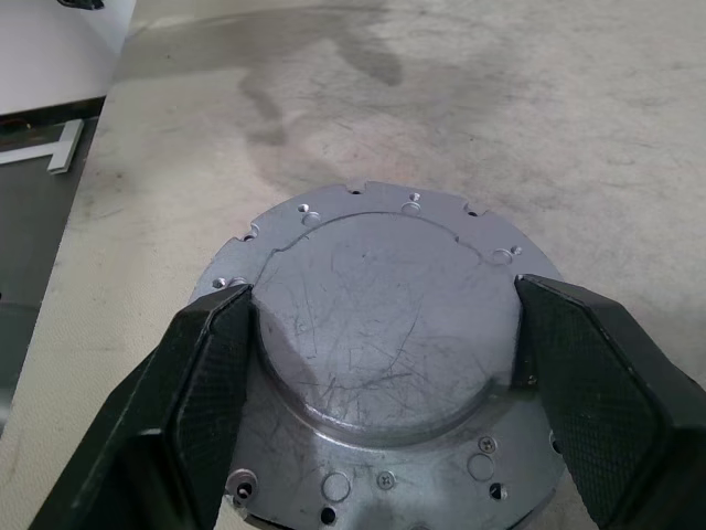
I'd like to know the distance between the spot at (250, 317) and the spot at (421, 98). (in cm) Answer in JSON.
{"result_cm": 14.5}
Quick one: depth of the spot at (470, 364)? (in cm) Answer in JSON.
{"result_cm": 9.0}
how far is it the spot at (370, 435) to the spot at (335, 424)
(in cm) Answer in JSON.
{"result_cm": 0.7}
